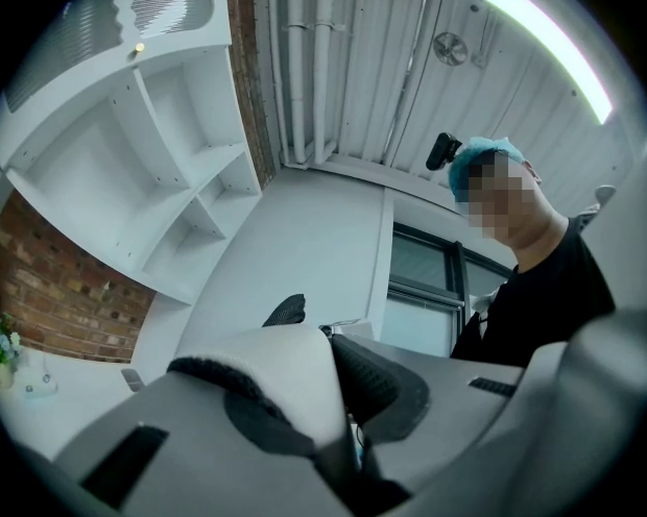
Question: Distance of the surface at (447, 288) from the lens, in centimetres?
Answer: The surface at (447, 288) sits about 144.5 centimetres away.

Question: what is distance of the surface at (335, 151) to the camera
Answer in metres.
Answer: About 1.444 metres.

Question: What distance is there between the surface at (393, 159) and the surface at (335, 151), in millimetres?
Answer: Straight line: 593 millimetres.

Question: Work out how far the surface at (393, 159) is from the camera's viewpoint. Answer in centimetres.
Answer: It's roughly 132.8 centimetres from the lens.

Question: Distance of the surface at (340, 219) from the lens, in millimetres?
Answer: 1174 millimetres, roughly.

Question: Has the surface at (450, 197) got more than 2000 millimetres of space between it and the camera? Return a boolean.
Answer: false

